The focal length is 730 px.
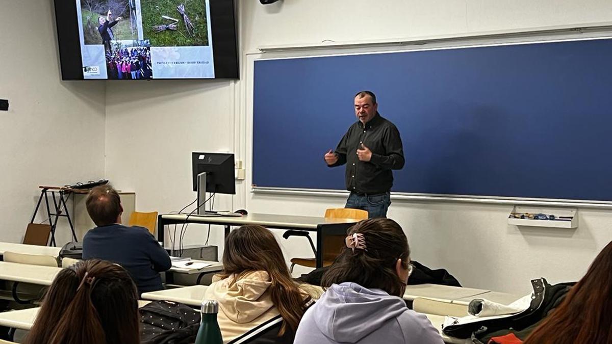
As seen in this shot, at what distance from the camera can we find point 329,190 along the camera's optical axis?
23.8 ft

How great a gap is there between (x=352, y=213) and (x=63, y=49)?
4.41 meters

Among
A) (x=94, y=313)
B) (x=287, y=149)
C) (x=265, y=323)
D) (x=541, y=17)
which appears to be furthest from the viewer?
(x=287, y=149)

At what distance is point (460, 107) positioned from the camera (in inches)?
254

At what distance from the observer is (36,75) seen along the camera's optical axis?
27.3ft

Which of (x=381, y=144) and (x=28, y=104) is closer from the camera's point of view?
(x=381, y=144)

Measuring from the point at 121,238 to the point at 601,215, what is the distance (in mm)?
3873

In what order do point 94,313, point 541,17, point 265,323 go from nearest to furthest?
point 94,313 < point 265,323 < point 541,17

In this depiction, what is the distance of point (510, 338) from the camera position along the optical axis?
2.43 m

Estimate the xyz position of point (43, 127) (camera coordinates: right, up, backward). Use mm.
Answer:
(-3019, 510, -8383)

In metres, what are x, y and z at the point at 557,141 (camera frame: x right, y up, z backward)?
(2.08, 0.25, -6.04)

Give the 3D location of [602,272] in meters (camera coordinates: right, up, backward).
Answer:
(0.58, -0.20, -1.42)

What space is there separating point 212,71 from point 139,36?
3.34ft

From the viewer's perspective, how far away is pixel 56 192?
8.55 metres

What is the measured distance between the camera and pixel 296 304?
108 inches

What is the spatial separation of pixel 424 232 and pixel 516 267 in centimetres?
89

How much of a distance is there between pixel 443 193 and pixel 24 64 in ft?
16.0

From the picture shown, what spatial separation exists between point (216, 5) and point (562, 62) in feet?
12.0

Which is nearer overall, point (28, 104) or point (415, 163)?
point (415, 163)

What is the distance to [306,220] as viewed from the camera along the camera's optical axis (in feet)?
18.1

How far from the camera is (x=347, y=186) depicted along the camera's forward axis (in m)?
6.50

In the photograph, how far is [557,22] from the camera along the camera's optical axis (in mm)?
6109

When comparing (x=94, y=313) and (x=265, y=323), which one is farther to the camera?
(x=265, y=323)
